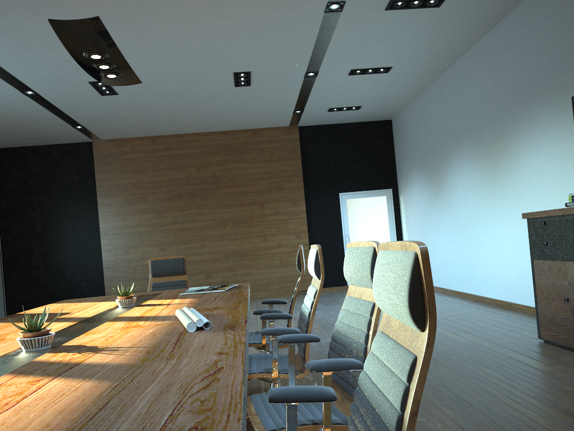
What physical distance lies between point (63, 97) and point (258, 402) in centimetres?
702

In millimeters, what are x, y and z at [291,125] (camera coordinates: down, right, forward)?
(-2466, 92, 10896)

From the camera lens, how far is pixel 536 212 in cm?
457

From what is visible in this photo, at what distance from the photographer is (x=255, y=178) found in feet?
35.5

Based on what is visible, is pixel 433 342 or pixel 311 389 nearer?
pixel 433 342

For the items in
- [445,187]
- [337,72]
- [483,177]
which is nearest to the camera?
[483,177]

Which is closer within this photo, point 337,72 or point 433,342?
point 433,342

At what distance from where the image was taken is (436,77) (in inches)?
331

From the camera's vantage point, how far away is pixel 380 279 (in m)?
1.38

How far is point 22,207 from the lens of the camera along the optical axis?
10550 millimetres

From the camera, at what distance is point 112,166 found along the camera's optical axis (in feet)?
34.8

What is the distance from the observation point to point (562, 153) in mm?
5311

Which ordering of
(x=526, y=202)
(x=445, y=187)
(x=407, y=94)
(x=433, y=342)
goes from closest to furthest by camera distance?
(x=433, y=342) → (x=526, y=202) → (x=445, y=187) → (x=407, y=94)

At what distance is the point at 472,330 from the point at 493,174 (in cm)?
244

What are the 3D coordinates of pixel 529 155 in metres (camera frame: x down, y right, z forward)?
(-0.99, 2.89, 5.92)

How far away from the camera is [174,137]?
1071 cm

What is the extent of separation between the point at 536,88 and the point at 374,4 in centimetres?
209

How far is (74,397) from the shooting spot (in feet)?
4.19

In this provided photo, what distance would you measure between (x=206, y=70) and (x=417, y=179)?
189 inches

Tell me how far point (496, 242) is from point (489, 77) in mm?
2241

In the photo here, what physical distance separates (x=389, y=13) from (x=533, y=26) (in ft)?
5.31

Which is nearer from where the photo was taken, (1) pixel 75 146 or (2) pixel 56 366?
(2) pixel 56 366

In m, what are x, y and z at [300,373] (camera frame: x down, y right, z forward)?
(0.77, 0.08, 2.85)
